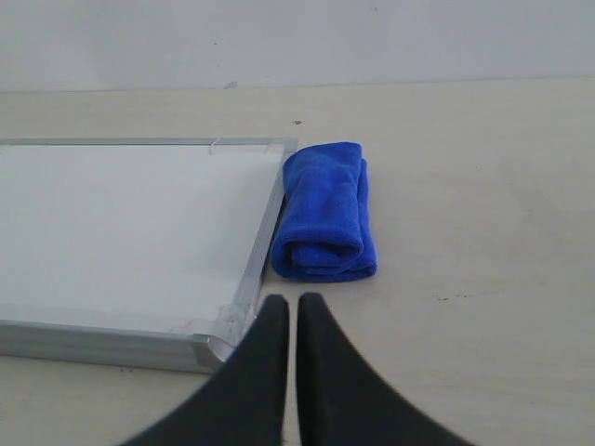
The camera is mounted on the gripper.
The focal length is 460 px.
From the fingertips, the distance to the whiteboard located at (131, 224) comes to 13.3 inches.
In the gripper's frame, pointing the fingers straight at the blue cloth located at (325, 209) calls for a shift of 1.0 inches right and 2.2 inches down.
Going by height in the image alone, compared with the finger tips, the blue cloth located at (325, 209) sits higher.
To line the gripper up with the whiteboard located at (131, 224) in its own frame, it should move 5.8 inches left and 3.6 inches down.
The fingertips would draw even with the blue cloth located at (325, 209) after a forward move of 9.1 inches.
